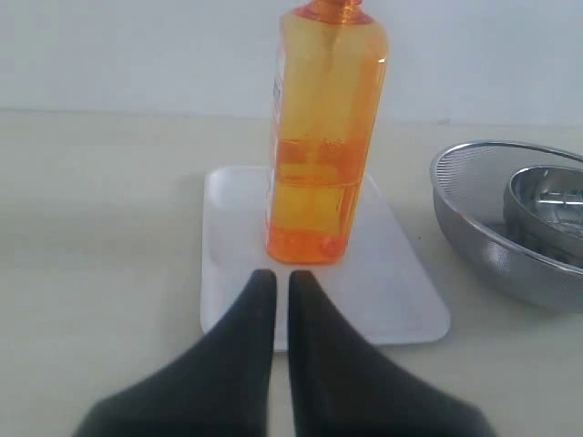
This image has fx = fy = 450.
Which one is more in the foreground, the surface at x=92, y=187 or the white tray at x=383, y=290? the white tray at x=383, y=290
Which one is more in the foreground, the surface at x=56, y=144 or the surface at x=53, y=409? the surface at x=53, y=409
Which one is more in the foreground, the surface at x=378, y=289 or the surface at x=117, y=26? the surface at x=378, y=289
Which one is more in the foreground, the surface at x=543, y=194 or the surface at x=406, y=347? the surface at x=406, y=347
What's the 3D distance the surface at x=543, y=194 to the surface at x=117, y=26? roughly 53.2 cm
